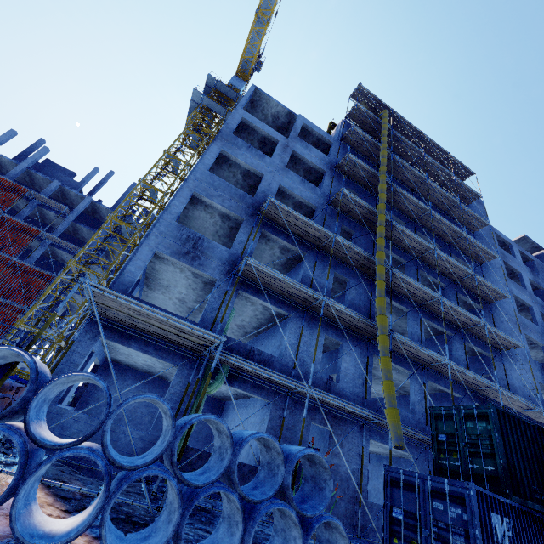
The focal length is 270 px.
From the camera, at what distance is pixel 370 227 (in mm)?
18781

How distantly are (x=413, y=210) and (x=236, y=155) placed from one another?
14396mm

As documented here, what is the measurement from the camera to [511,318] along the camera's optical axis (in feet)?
75.3

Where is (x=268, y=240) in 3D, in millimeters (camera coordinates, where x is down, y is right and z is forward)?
(-1893, -227, 16156)

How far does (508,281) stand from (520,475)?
923 inches

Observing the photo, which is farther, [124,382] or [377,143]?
[377,143]

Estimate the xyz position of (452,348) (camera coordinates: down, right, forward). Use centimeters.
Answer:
(507, 1204, 1812)

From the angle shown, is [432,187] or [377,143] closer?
[377,143]

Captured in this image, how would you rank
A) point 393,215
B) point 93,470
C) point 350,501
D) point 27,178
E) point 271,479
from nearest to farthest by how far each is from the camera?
point 271,479
point 93,470
point 350,501
point 393,215
point 27,178

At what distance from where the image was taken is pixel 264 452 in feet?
21.7

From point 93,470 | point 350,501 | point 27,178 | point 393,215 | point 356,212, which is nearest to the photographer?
point 93,470

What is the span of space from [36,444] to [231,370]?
22.7 feet

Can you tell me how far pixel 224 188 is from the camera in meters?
14.8

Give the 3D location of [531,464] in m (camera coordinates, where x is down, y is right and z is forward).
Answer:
(6.19, 8.35, 8.74)

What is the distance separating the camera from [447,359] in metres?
14.2

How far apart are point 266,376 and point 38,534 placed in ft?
21.2

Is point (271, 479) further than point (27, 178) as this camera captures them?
No

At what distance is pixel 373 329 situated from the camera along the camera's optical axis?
13.6 m

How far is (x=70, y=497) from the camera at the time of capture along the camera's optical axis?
5.73m

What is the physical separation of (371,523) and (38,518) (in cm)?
1137

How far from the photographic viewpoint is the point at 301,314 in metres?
13.5

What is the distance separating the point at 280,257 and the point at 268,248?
106cm

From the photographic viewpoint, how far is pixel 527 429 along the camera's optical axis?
30.8ft
